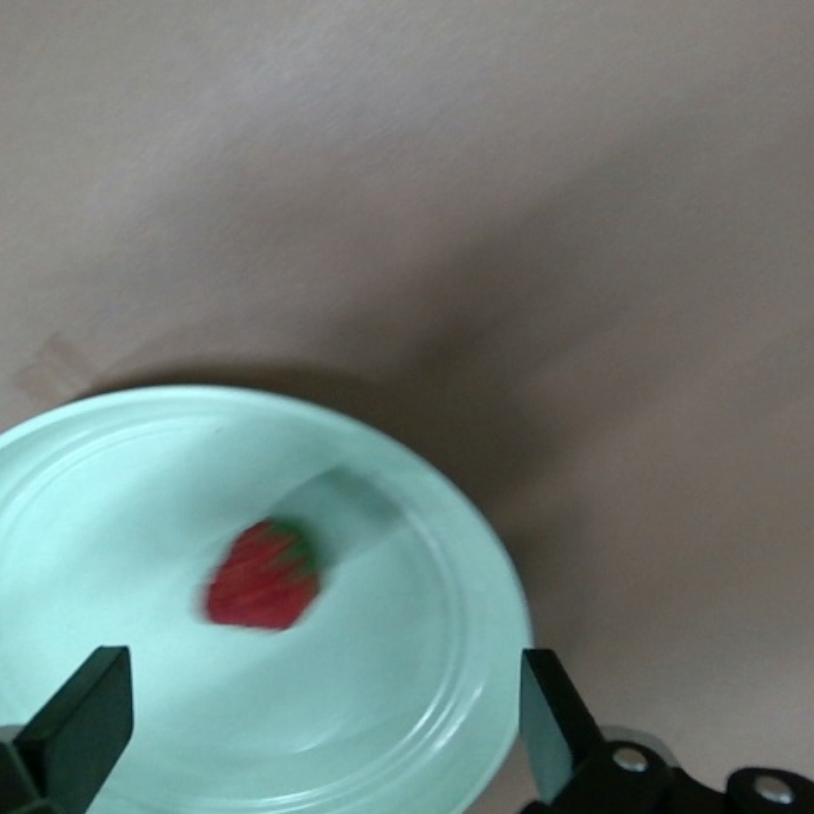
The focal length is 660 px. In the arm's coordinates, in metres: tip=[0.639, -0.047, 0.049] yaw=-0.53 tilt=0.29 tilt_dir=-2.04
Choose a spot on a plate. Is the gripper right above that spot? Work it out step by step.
Plate: at (77, 509)
Spot straight below the gripper: (334, 553)
Gap right in the image ≈ -0.078 m
Gap up in the image ≈ 0.018 m
Image right, in the arm's axes = (cos(yaw), sin(yaw)) = (cos(-0.53), sin(-0.53)) = (0.863, -0.506)
Image up, in the arm's axes = (-sin(yaw), cos(yaw)) = (0.506, 0.863)
Move = gap right · image right + gap up · image up = -0.078 · (0.863, -0.506) + 0.018 · (0.506, 0.863) = (-0.058, 0.055) m
Target = tip + move = (0.639, -0.047) + (-0.058, 0.055) = (0.581, 0.008) m
Distance to move = √((-0.058)² + 0.055²) = 0.080 m
Lined up (within 0.02 m)? 0.080 ≥ 0.02, so no
